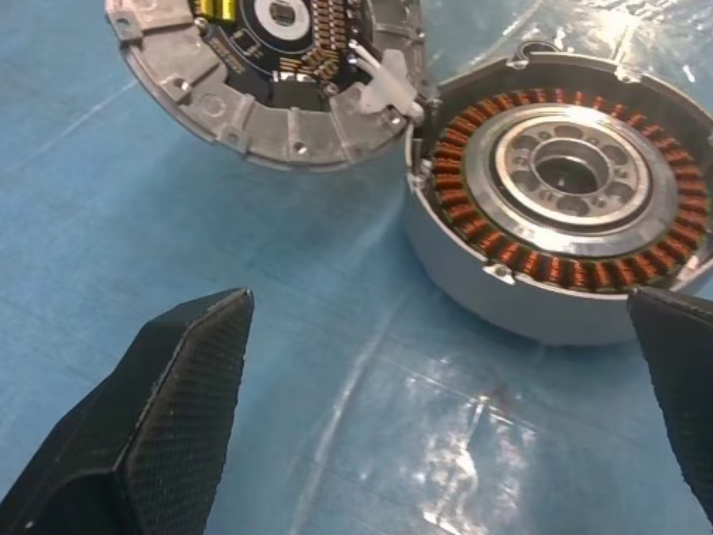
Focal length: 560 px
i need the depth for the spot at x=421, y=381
about 14.7 centimeters
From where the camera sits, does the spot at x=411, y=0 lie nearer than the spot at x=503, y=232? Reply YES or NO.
NO
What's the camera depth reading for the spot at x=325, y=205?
about 18.3 centimeters
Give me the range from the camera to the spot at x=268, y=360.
about 15.3 centimeters
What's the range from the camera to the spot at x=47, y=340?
about 16.1 centimeters
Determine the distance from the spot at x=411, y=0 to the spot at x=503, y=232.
about 8.0 centimeters
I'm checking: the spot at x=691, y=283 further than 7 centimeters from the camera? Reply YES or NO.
YES
